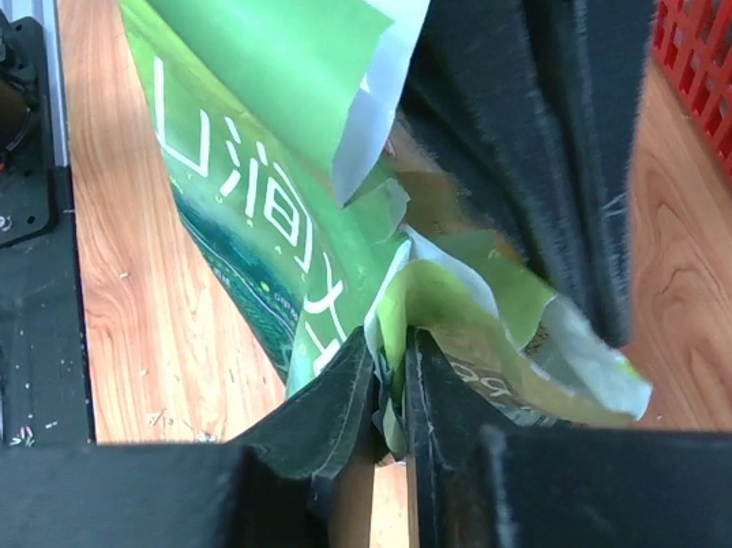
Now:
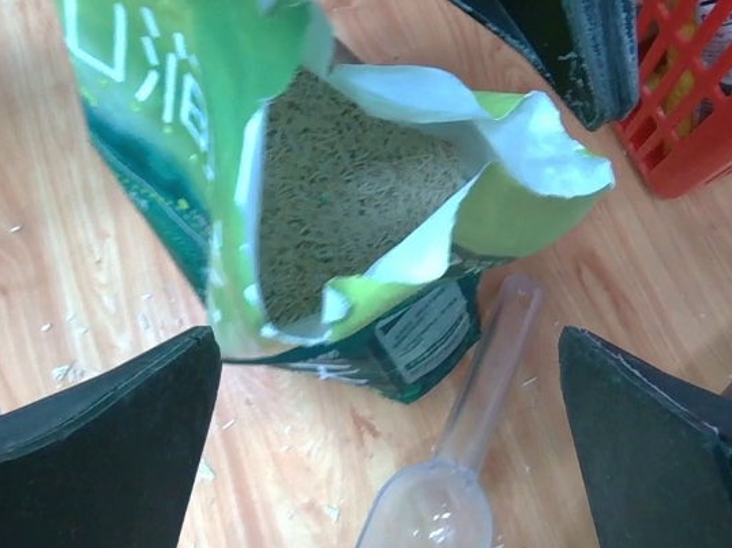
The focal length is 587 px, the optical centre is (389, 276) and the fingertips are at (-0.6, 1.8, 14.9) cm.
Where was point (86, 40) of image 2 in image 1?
[174, 138]
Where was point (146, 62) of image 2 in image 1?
[230, 162]
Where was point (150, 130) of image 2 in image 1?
[234, 220]
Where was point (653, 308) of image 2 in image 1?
out of view
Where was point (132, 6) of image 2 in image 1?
[216, 115]
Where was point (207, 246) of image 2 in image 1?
[291, 326]
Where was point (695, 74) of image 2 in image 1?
out of view
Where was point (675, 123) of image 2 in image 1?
out of view
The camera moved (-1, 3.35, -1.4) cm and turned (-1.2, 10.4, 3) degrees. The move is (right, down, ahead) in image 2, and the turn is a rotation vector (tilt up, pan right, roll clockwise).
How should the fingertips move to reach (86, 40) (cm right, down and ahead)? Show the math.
Same point in image 1: (174, 138)
Lens distortion: small
With the camera's turn undone = (174, 138) rotated by (1.2, -10.4, -3) degrees = (33, 127)
Shift in y = 127 − 40 = 87 px
Pixels from centre = 127 − 276 = -149 px
Depth = (focal length × move down − pixels from centre × move ahead) ÷ shift = (587 × 3.35 − (-149) × (-1.4)) ÷ 87 = (1966.45 − 208.6) ÷ 87 = 1757.85 ÷ 87 = 20.2 cm
Right of the camera = (x − centre x) × depth ÷ focal length = (86 − 389) × 20.2 ÷ 587 = -10.4 cm
Down from the camera = (y − centre y) × depth ÷ focal length = (40 − 276) × 20.2 ÷ 587 = -8.1 cm
Offset = (right, down, depth) − fingertips = (-10.4, -8.1, 20.2) − (-0.6, 1.8, 14.9) = (-9.8, -9.9, 5.3) cm
Would closing now pinch that exact spot? no
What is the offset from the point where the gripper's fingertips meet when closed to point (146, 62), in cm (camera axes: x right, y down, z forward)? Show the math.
Same point in image 1: (230, 162)
Lens distortion: small
With the camera's turn undone = (230, 162) rotated by (1.2, -10.4, -3) degrees = (101, 153)
Shift in y = 153 − 62 = 91 px
Pixels from centre = 153 − 276 = -123 px
Depth = (focal length × move down − pixels from centre × move ahead) ÷ shift = (587 × 3.35 − (-123) × (-1.4)) ÷ 91 = (1966.45 − 172.2) ÷ 91 = 1794.25 ÷ 91 = 19.7 cm
Right of the camera = (x − centre x) × depth ÷ focal length = (146 − 389) × 19.7 ÷ 587 = -8.2 cm
Down from the camera = (y − centre y) × depth ÷ focal length = (62 − 276) × 19.7 ÷ 587 = -7.2 cm
Offset = (right, down, depth) − fingertips = (-8.2, -7.2, 19.7) − (-0.6, 1.8, 14.9) = (-7.6, -9.0, 4.8) cm
Would closing now pinch that exact spot? no
